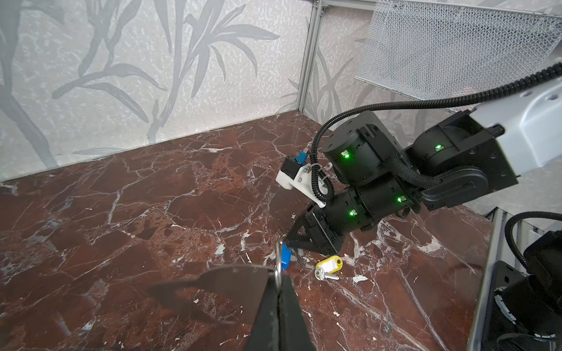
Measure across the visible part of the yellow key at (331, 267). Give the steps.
Actual size ≈ 4.6 cm
Edges: (315, 268), (341, 267)
Size in pixels = √((341 − 315)² + (268 − 267)²) = 26 px
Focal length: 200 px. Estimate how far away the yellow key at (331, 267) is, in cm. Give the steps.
Depth = focal length × actual size / size in pixels = 200 × 4.6 / 26 = 35.4 cm
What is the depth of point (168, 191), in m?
0.421
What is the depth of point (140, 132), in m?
0.537
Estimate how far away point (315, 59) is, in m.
0.794
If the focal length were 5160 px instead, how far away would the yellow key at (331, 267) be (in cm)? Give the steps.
Depth = focal length × actual size / size in pixels = 5160 × 4.6 / 26 = 912.9 cm
